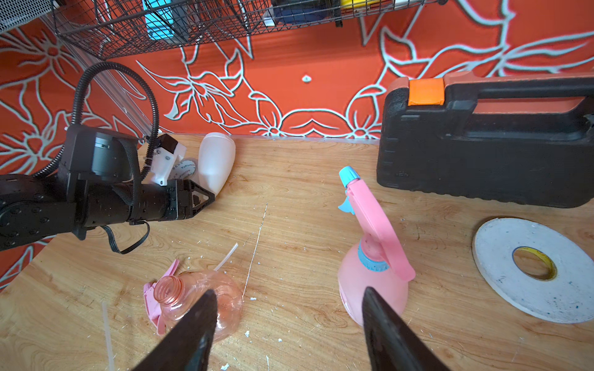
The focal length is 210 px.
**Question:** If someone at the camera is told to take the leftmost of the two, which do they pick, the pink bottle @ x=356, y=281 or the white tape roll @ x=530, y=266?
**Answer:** The pink bottle.

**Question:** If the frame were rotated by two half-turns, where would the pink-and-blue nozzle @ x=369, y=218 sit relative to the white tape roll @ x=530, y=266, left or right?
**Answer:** Left.

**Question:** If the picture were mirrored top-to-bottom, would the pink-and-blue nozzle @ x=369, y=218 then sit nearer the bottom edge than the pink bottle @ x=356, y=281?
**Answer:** Yes.

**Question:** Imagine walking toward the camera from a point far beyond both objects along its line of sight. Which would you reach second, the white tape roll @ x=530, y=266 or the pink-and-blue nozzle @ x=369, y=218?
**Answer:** The pink-and-blue nozzle.

